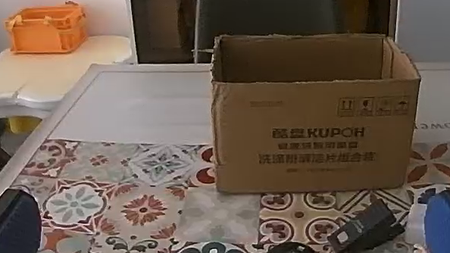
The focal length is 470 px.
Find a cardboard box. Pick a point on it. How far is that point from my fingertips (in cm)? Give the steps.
Where the fingertips would meet: at (232, 182), depth ≈ 13.1 cm
Cardboard box: at (320, 111), depth ≈ 49.3 cm
Forward = object depth − fingertip depth = 49.3 − 13.1 = 36.2 cm
Right of the fingertips ≈ 9.4 cm
Down from the fingertips ≈ 2.0 cm
Total distance = √(forward² + right² + down²) = √(36.2² + 9.4² + 2.0²) = 37.5 cm
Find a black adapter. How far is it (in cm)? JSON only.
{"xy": [374, 224], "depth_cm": 42.3}
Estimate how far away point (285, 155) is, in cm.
51.8
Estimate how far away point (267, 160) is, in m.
0.521
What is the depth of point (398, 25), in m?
1.315
